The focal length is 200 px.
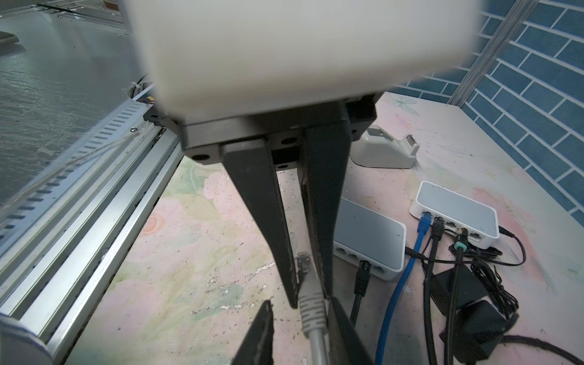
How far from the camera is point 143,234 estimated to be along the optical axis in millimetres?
226

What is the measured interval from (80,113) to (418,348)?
1.796 ft

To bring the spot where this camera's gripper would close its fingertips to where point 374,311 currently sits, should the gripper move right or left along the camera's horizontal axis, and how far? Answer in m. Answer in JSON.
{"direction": "right", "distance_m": 0.083}

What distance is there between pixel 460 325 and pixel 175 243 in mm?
300

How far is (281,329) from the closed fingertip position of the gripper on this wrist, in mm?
121

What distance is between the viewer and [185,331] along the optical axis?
0.585 ft

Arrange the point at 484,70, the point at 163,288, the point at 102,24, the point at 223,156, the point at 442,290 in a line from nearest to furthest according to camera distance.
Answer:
the point at 223,156
the point at 163,288
the point at 442,290
the point at 102,24
the point at 484,70

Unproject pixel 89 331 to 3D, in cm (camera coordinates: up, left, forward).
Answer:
(-10.7, 17.1, 16.8)

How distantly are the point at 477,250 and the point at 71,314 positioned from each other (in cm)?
44.8

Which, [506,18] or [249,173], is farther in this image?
[506,18]

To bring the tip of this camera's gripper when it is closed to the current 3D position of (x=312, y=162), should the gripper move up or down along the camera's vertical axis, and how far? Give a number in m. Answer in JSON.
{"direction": "up", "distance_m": 0.062}

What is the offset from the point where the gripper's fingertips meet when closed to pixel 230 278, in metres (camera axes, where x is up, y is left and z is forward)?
(-0.034, 0.068, 0.118)

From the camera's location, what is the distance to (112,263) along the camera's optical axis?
7.99 inches

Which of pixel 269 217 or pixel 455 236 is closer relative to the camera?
pixel 269 217

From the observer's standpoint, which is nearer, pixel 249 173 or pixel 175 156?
pixel 249 173

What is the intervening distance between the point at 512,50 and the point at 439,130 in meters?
0.319

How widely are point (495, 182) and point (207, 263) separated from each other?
550 mm

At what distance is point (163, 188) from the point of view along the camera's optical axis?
27.7 centimetres

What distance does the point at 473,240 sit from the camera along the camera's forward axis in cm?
27.7

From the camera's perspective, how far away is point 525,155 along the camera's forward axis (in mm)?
510

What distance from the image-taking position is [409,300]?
0.762ft

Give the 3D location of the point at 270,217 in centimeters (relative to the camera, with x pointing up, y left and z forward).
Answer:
(-1.1, 1.2, 8.9)

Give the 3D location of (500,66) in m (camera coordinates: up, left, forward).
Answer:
(0.341, -0.590, 0.597)

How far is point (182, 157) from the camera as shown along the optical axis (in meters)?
0.310

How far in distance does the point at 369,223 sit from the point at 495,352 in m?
0.172

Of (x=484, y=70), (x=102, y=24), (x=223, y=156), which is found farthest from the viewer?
(x=484, y=70)

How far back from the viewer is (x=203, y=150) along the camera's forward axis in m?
0.085
